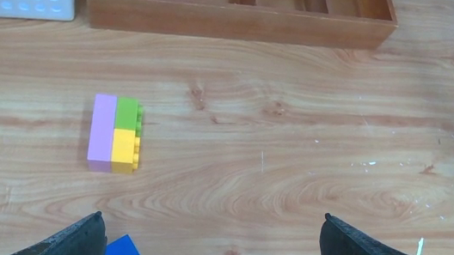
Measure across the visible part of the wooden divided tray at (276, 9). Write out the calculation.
Real span ≈ 34.7 cm
Endpoints: (88, 9), (393, 9)
Span in the image = 393 - 88 = 305 px
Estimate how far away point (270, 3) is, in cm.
45.4
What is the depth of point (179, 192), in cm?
35.9
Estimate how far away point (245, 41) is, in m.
0.432
